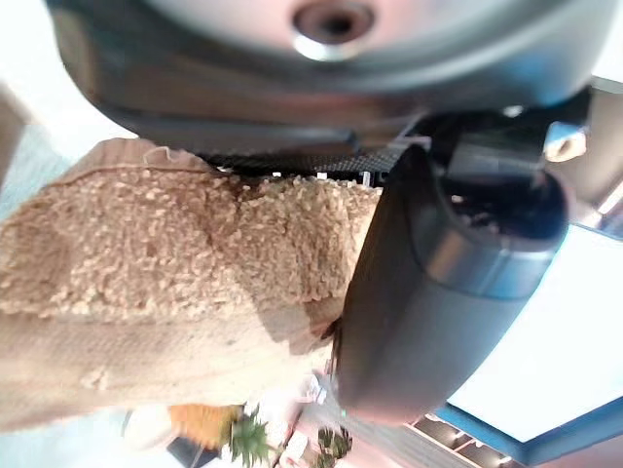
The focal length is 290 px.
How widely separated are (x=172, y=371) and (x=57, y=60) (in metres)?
0.283

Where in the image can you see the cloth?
[164,284]

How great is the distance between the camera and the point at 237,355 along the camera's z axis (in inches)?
3.46

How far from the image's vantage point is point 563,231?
0.187ft

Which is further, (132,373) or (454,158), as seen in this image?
(132,373)

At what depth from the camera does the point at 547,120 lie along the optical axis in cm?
5.4

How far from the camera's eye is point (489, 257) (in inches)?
2.20

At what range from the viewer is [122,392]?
83mm

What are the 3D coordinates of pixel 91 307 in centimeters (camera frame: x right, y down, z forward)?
(-6.1, 1.6, 7.7)

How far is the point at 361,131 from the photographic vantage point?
61 millimetres

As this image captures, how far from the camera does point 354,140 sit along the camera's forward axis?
6.4cm

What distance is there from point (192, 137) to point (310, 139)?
0.025 m

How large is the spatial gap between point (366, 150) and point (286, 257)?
0.037 metres

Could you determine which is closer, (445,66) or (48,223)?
(445,66)

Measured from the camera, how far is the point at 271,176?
0.086 m

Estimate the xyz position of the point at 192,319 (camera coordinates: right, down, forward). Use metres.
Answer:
(-0.037, 0.020, 0.082)

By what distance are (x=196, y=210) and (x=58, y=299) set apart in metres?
0.040
